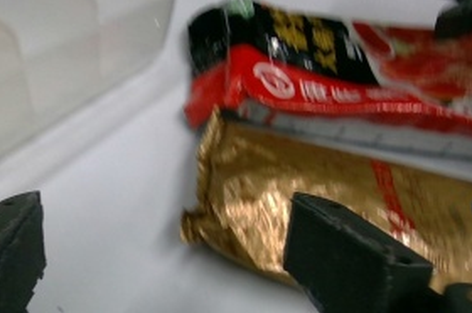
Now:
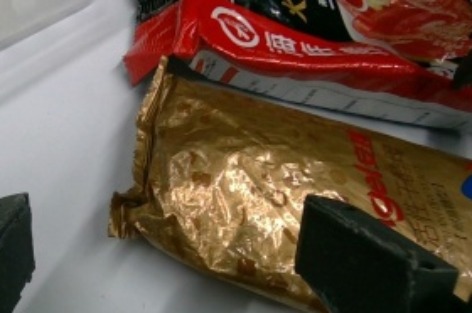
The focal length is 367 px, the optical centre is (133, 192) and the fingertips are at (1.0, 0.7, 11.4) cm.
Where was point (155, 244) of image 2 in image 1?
[215, 247]
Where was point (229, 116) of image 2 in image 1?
[269, 151]
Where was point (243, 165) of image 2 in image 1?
[280, 188]
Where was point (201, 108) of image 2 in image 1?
[247, 146]
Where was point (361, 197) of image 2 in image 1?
[377, 212]
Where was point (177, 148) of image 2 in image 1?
[229, 176]
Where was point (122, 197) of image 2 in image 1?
[188, 212]
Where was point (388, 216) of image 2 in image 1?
[401, 228]
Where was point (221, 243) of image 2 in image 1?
[265, 246]
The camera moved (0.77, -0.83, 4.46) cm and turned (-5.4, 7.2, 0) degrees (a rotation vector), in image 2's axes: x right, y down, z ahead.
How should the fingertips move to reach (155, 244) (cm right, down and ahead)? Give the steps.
Match in image 1: (215, 247)
Lens distortion: small
Without the rotation = (215, 247) rotated by (5.4, -7.2, 0) degrees = (167, 211)
Shift in y = 211 - 244 = -33 px
Pixels from centre = 211 - 192 = 19 px
Depth = (focal length * move down - pixels from centre * move ahead) / shift = (367 * (-0.83) - 19 * 4.46) / (-33) = (-304.61 - 84.74) / (-33) = -389.35 / (-33) = 11.8 cm
Right of the camera = (x - centre x) * depth / focal length = (155 - 133) * 11.8 / 367 = 0.7 cm
Down from the camera = (y - centre y) * depth / focal length = (244 - 192) * 11.8 / 367 = 1.7 cm
From the fingertips = (right, down, depth) - fingertips = (0.7, 1.7, 11.8) - (1.0, 0.7, 11.4) = (-0.3, 1.0, 0.4) cm
Would the fingertips close on that exact spot? maybe
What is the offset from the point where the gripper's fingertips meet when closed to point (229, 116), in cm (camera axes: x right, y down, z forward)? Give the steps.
Match in image 1: (269, 151)
Lens distortion: small
Without the rotation = (269, 151) rotated by (5.4, -7.2, 0) degrees = (220, 118)
Shift in x = 220 - 229 = -9 px, too small to triangulate
Depth: about 14.1 cm
Right of the camera = (x - centre x) * depth / focal length = (229 - 133) * 14.1 / 367 = 3.7 cm
Down from the camera = (y - centre y) * depth / focal length = (116 - 192) * 14.1 / 367 = -2.9 cm
From the fingertips = (right, down, depth) - fingertips = (3.7, -2.9, 14.1) - (1.0, 0.7, 11.4) = (2.7, -3.6, 2.7) cm
Would the fingertips close on that exact spot? no
